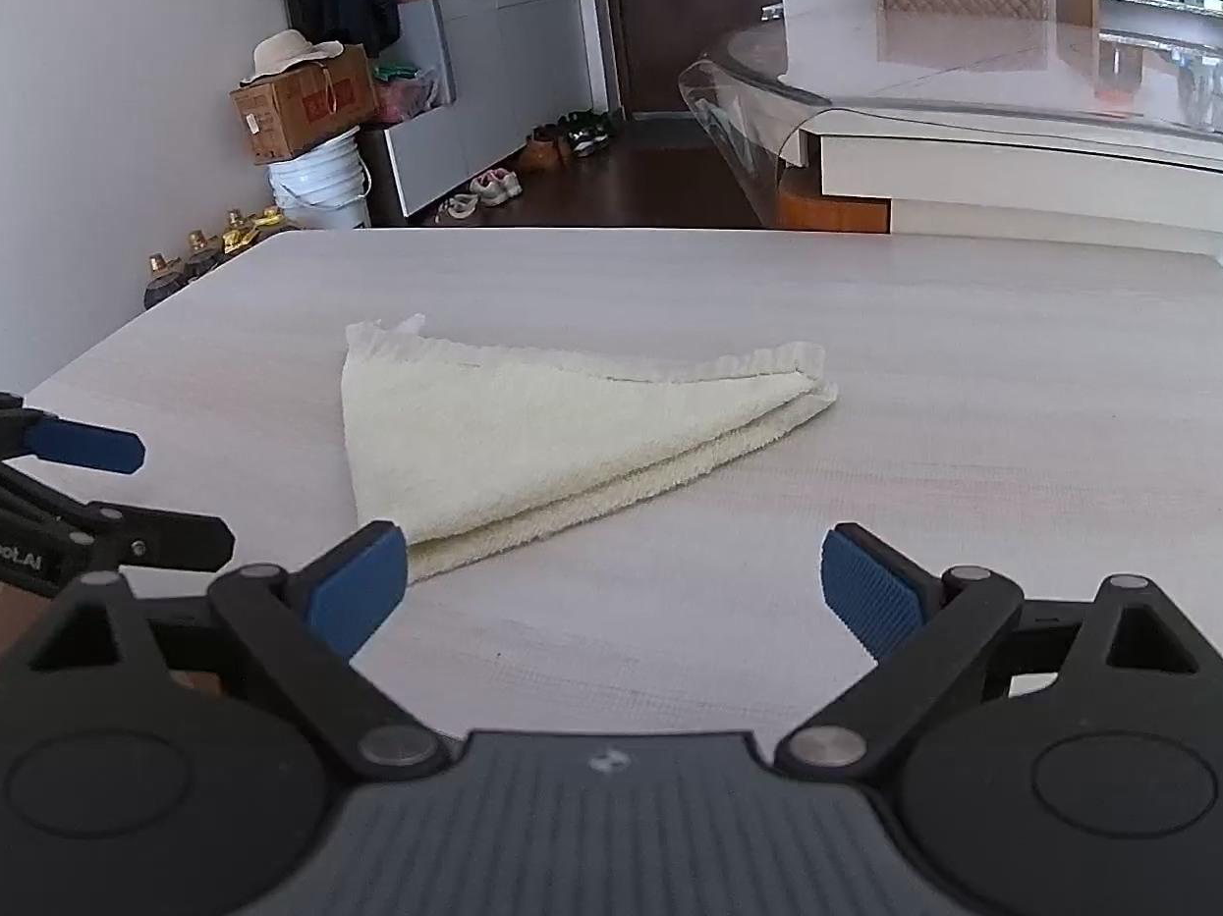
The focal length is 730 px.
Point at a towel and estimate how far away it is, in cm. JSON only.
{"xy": [486, 450], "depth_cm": 29.0}
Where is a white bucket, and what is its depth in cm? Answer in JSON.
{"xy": [322, 188], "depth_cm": 209.2}
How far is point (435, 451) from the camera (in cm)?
29.6
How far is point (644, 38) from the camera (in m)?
3.478
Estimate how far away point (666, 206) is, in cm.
251.3
